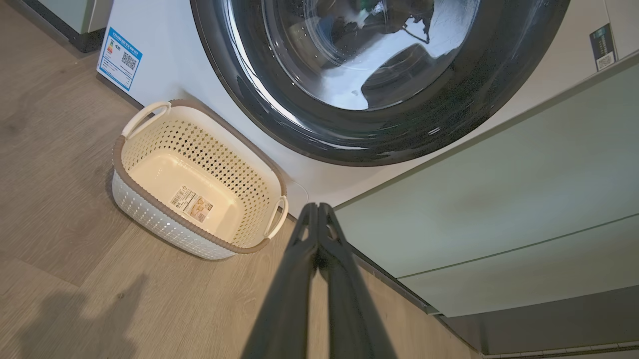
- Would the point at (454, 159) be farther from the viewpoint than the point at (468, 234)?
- Nope
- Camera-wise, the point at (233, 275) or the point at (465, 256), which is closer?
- The point at (233, 275)
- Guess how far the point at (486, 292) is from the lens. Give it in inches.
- 32.5 inches
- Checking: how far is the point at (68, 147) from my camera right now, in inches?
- 16.8 inches
